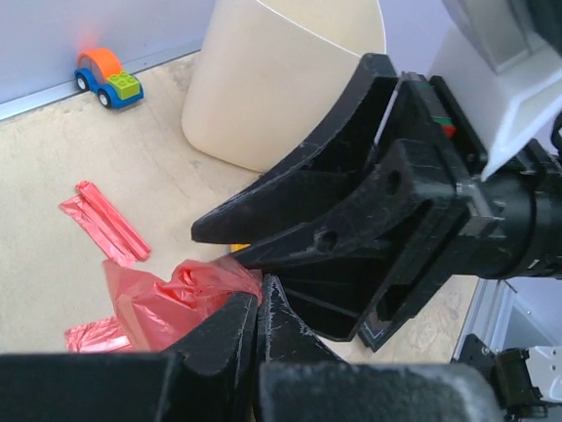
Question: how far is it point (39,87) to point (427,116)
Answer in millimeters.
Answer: 579

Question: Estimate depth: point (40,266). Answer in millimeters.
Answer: 419

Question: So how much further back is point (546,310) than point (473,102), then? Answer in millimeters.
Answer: 669

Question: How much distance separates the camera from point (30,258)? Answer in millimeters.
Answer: 418

